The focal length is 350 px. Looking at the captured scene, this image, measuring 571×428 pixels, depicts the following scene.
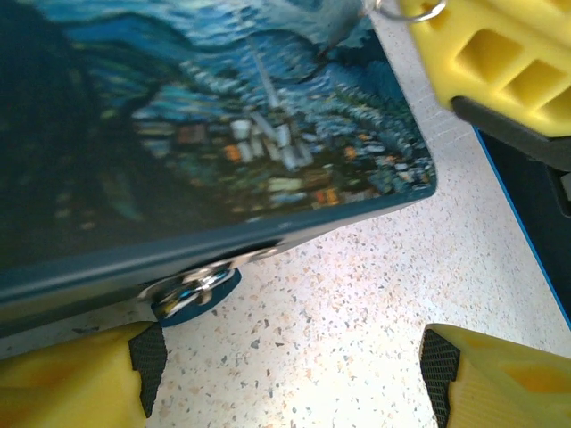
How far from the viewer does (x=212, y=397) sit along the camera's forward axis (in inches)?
4.53

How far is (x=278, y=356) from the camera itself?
13.8 cm

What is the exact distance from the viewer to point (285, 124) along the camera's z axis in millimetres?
69

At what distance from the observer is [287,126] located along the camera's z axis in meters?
0.069

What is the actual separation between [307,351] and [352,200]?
98 millimetres

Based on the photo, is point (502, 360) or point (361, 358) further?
point (361, 358)

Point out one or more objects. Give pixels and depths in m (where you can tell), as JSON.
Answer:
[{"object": "small key ring", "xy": [417, 11]}, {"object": "blue disc", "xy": [202, 308], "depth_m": 0.122}]

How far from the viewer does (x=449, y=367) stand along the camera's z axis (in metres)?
0.078

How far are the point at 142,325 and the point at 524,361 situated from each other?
8.5cm

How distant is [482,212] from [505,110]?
1.152 feet

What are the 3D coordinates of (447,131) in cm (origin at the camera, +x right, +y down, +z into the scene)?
(19.2, -9.7, 40.9)

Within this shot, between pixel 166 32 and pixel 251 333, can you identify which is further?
pixel 251 333

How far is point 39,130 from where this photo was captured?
0.044 metres

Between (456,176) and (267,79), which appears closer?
(267,79)

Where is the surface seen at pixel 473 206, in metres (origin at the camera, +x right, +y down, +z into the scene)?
(0.202, -0.008, 0.371)

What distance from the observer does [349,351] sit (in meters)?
0.166

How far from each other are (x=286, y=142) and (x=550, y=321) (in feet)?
1.587

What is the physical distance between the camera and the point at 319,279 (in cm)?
17.1
